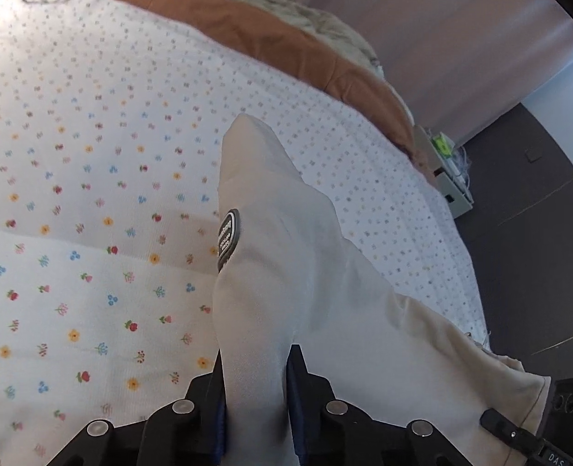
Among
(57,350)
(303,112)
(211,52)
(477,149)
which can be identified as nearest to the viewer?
(57,350)

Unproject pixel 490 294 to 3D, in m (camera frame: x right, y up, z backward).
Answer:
(1.135, -0.275, -1.234)

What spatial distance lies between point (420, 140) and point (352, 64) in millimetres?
1001

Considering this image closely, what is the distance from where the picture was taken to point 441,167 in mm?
1289

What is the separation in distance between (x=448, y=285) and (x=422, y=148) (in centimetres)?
116.3

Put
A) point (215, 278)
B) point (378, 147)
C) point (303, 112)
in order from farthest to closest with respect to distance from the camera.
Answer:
point (378, 147) > point (303, 112) > point (215, 278)

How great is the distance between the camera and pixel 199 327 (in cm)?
17.8

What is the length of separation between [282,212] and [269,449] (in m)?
0.109

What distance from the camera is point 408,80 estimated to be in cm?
127.7

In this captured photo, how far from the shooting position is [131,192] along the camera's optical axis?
200 mm

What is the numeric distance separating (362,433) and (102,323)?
15.7cm

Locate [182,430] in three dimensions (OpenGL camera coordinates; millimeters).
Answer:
(-27, -52, -58)

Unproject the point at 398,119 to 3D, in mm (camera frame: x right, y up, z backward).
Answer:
(306, 316, -683)

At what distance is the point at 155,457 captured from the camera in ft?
0.146

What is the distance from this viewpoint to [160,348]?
0.506ft

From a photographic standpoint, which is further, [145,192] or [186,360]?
[145,192]

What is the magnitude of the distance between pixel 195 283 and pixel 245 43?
500mm

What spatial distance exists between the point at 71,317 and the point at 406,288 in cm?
38.7

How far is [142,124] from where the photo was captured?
0.251 meters

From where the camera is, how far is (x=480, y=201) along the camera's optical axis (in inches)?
57.28

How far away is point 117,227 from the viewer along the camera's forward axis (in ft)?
0.587

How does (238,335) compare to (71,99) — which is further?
(71,99)

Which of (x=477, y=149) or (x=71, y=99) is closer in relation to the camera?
(x=71, y=99)
